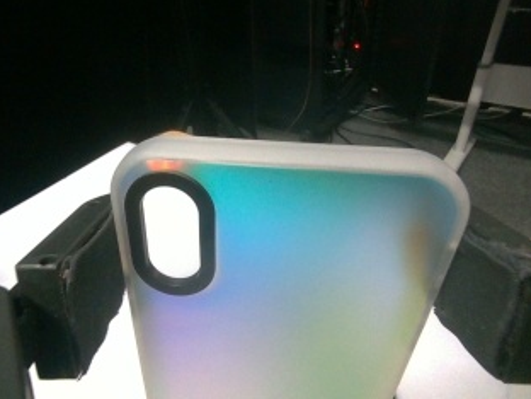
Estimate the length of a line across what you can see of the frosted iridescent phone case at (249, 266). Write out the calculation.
Actual span ≈ 6.7 cm
Endpoints: (123, 266), (448, 266)
Span in the image = 448 - 123 = 325 px
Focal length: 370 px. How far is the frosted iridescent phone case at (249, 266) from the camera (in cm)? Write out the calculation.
Depth = focal length * actual span / span in the image = 370 * 6.7 / 325 = 7.6 cm
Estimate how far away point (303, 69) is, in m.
1.496
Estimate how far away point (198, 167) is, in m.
0.067
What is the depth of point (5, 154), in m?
1.095
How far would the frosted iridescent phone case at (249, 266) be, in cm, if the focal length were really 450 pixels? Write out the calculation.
Depth = focal length * actual span / span in the image = 450 * 6.7 / 325 = 9.3 cm
